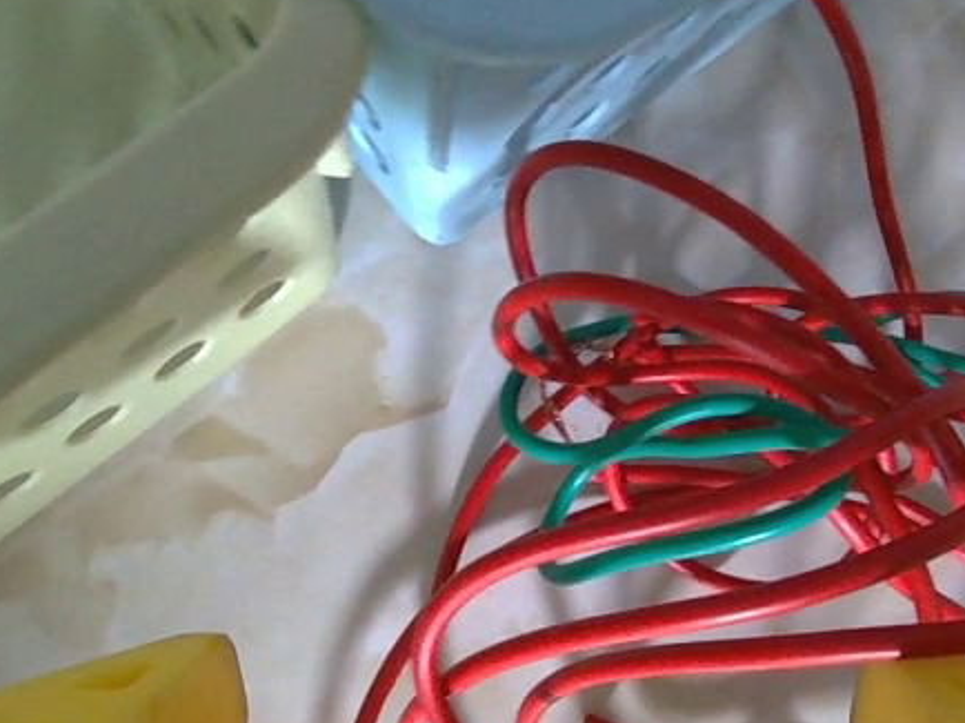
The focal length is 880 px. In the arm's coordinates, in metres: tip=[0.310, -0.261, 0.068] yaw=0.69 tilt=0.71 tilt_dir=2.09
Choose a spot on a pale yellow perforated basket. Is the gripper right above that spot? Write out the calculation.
Pale yellow perforated basket: pixel (103, 70)
Spot straight below the gripper: (530, 671)
Error right in the picture ~ -0.073 m
Error up in the picture ~ 0.098 m
Picture right, in the arm's axes = (cos(yaw), sin(yaw)) = (cos(0.69), sin(0.69)) = (0.771, 0.637)
Picture up, in the arm's axes = (-sin(yaw), cos(yaw)) = (-0.637, 0.771)
Move = error right * picture right + error up * picture up = -0.073 * (0.771, 0.637) + 0.098 * (-0.637, 0.771) = (-0.119, 0.029) m
New position = tip + move = (0.310, -0.261) + (-0.119, 0.029) = (0.191, -0.232) m
Length of the move = sqrt((-0.119)**2 + 0.029**2) = 0.122 m
Lined up (within 0.02 m)? 0.122 >= 0.02, so no
